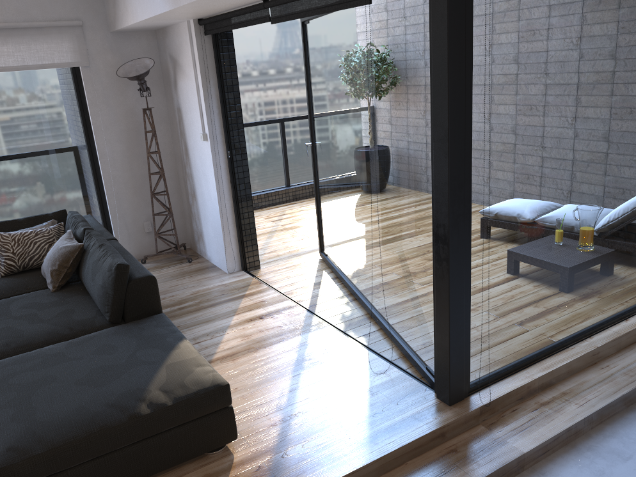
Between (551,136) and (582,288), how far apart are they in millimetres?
979

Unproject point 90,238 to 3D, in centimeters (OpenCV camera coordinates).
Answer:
(-154, 0, 384)

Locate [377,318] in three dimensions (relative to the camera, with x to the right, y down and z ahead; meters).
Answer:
(0.40, 0.54, 3.79)

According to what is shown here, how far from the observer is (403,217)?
3.12 m

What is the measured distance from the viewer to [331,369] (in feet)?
10.7

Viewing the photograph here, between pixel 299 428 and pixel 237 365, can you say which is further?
pixel 237 365

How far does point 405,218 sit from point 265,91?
40.1 metres

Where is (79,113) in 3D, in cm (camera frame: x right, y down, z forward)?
(-210, -110, 501)

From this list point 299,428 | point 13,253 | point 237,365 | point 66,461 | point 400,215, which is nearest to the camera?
point 66,461

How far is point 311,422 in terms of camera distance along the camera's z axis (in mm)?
2779

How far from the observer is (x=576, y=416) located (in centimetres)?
282

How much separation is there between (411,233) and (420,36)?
0.99m

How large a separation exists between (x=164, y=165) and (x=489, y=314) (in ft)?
12.2

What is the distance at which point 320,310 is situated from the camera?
4115mm

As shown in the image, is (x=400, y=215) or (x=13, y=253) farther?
(x=13, y=253)

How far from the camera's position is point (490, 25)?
246 centimetres

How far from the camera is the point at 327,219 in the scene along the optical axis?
4790 mm

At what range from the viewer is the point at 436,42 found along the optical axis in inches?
93.1

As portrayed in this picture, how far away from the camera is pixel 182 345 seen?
2.89 metres

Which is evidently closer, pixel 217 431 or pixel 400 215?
pixel 217 431

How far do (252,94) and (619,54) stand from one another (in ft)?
132

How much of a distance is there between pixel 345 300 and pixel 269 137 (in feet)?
11.4

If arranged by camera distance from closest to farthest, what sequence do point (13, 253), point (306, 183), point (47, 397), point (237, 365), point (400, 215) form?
point (47, 397) < point (400, 215) < point (237, 365) < point (13, 253) < point (306, 183)
